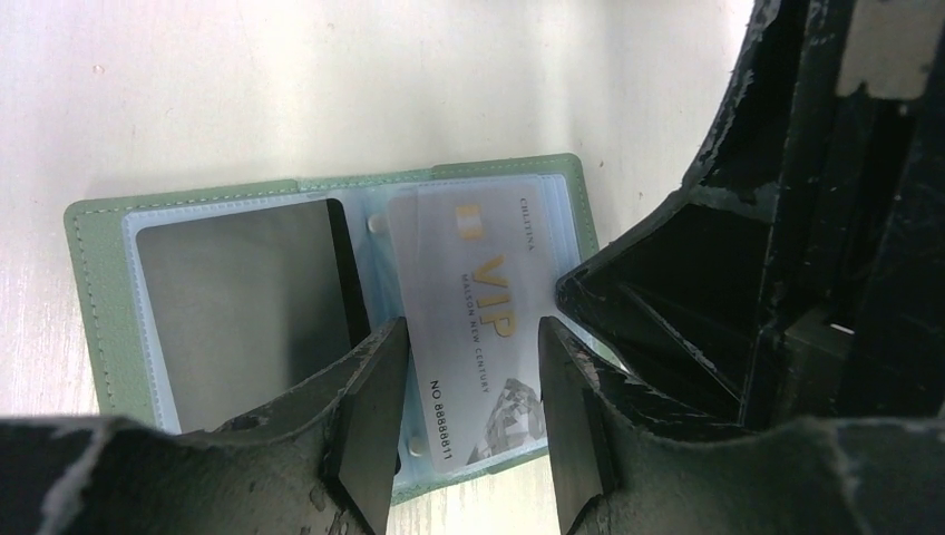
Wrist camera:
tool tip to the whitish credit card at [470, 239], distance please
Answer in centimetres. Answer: 3 cm
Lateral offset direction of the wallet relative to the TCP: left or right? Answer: left
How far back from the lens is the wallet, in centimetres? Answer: 14 cm
